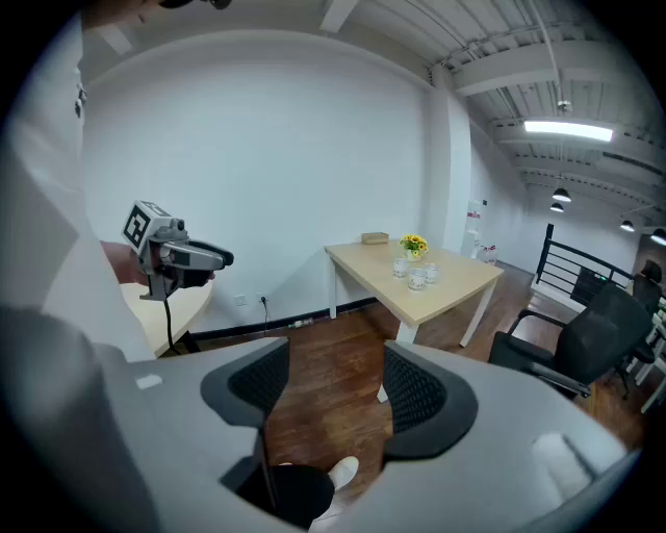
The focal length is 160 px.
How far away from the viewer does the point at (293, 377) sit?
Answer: 96.3 cm
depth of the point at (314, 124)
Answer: 97.5 cm
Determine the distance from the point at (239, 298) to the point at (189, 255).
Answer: 125.2 cm
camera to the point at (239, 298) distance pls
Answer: 123.0 cm
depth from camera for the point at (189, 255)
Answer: 18.0 cm
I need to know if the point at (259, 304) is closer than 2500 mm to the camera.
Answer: Yep
